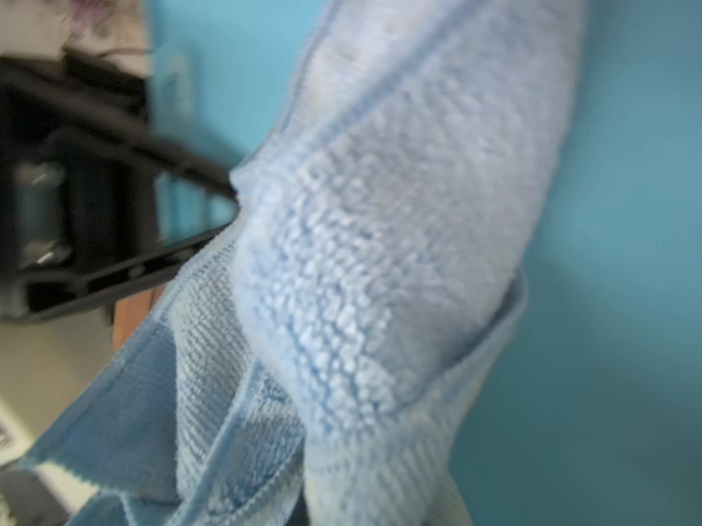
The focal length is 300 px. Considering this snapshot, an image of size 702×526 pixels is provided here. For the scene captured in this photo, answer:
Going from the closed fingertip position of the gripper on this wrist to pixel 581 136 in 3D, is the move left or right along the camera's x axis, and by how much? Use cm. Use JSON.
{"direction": "right", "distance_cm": 4.9}

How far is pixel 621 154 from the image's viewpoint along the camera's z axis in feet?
0.20

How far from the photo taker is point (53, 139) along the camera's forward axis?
3.34 inches

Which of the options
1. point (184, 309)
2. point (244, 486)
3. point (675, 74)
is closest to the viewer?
point (675, 74)

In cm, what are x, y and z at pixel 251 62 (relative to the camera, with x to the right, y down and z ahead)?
(-3.1, -5.9, 9.2)

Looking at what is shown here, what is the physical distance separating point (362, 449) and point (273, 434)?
3.8 centimetres

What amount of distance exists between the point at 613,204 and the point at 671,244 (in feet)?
0.04

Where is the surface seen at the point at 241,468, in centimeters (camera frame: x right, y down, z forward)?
(-3.2, 5.6, 8.6)

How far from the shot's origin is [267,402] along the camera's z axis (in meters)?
0.09

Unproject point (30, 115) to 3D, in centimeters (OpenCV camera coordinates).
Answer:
(-8.9, -3.8, 8.1)

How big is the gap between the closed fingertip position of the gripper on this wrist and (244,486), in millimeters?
34

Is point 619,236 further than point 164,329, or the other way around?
point 164,329

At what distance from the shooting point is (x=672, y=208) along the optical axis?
2.32 inches

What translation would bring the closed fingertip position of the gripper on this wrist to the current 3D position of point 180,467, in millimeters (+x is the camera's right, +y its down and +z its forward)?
(-57, 12, 1)

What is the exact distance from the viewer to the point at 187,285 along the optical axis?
10.8 centimetres

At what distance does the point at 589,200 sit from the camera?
0.06m

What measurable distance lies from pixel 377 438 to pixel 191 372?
71 millimetres

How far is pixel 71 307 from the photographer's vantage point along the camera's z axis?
103 mm

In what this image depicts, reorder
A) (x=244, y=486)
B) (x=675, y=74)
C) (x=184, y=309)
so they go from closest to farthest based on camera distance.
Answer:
(x=675, y=74) → (x=244, y=486) → (x=184, y=309)

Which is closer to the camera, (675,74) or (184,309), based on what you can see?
(675,74)

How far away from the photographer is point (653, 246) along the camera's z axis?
61 mm

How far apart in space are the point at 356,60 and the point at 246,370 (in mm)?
88

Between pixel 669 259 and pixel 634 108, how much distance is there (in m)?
0.03

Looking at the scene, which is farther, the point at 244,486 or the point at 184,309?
the point at 184,309

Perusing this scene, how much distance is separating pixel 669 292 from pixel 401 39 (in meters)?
0.07

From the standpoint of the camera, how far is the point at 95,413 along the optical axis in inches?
3.97

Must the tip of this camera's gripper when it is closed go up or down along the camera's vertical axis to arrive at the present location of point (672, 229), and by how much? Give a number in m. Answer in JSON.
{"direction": "up", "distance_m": 0.057}
